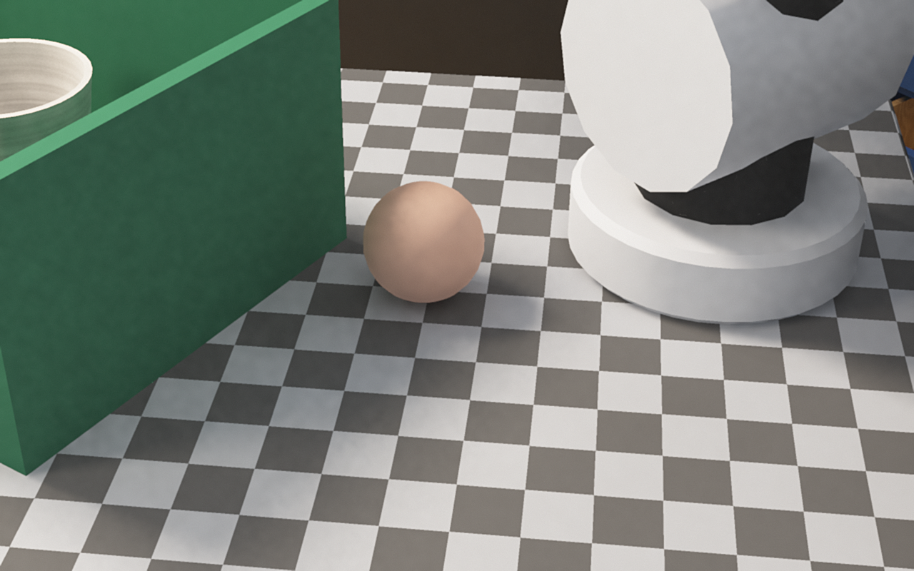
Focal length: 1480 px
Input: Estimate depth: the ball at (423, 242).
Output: Roughly 610 mm
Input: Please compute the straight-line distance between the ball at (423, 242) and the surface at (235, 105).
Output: Roughly 95 mm
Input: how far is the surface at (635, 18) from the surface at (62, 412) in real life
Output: Roughly 270 mm
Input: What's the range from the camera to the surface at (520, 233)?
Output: Roughly 692 mm
